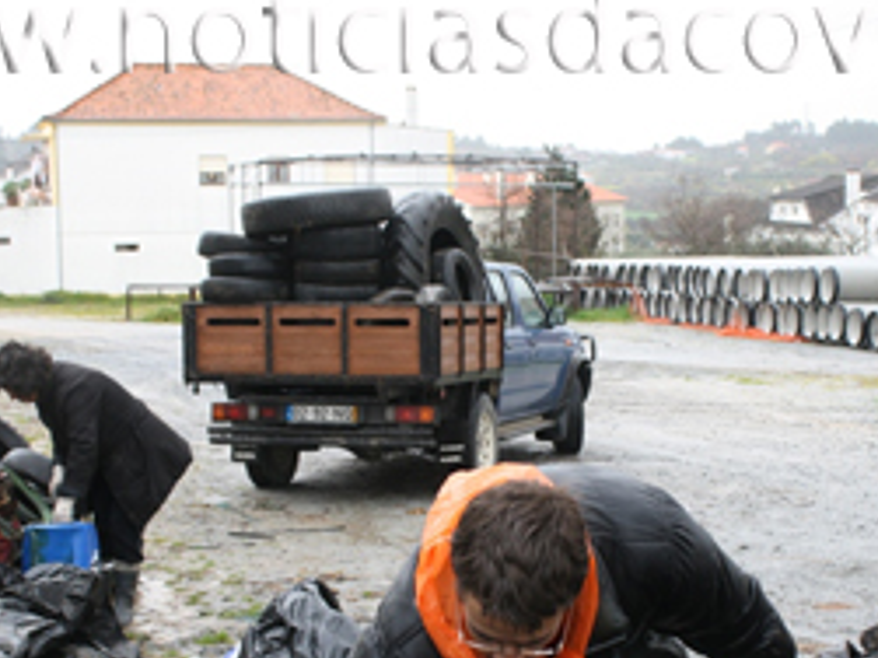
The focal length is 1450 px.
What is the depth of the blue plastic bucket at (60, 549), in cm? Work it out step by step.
Edges: (21, 546), (98, 545)
Real size: about 36.8 cm
Apparent size = sqrt((98 - 21)^2 + (546 - 545)^2) = 77 px
Depth = focal length * real size / apparent size = 1450 * 36.8 / 77 = 693.0 cm
